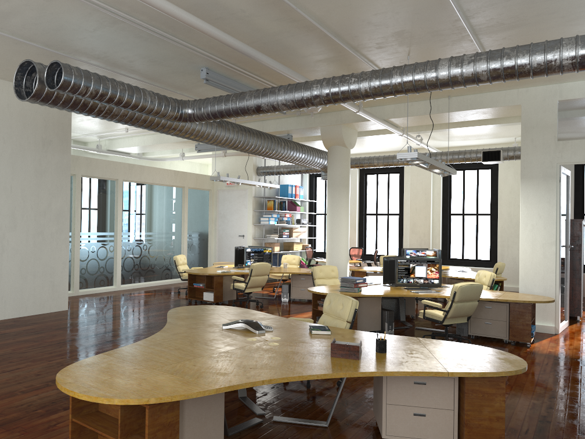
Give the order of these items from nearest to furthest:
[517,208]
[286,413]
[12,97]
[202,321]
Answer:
[286,413] → [202,321] → [12,97] → [517,208]

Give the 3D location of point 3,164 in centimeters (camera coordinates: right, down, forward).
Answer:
(-527, -103, 866)

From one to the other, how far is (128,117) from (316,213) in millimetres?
12692

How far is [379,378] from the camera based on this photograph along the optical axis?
4.75 m

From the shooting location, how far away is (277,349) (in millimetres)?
4557

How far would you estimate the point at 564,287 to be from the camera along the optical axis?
1095 cm

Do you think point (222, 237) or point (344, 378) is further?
point (222, 237)

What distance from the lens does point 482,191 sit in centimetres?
2461

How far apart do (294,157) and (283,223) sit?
225 inches

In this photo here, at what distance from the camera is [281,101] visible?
692 cm

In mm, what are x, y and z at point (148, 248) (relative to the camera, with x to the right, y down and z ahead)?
(-4161, 843, 14590)

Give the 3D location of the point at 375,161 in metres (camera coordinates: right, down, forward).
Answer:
(2.17, -1.55, 14.56)

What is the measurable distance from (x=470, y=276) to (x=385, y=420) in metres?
8.99

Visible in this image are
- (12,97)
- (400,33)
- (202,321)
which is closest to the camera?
(202,321)

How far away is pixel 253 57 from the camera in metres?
6.75

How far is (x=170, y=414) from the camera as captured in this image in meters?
3.27

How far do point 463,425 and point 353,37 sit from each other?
513cm

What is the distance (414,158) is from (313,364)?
4.94 metres

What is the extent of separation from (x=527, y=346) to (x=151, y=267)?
31.7 ft

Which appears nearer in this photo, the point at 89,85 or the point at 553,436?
the point at 553,436

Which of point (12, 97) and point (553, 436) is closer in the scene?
point (553, 436)

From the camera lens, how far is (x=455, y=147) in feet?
58.2

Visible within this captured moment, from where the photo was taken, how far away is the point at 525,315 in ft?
29.2
